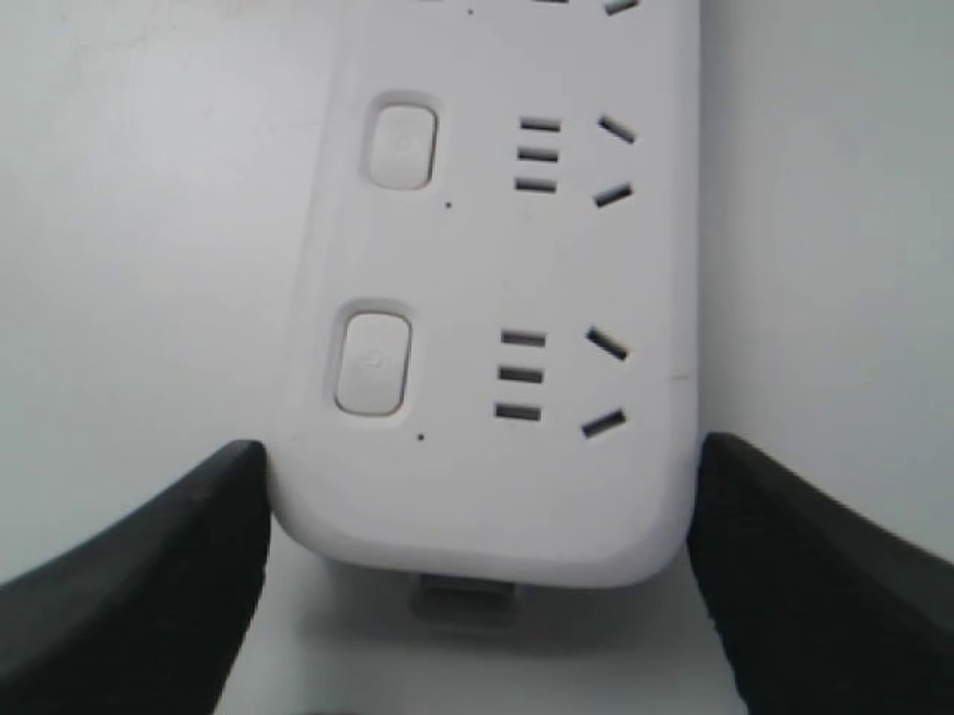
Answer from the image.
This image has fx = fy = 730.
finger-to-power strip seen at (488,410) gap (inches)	1
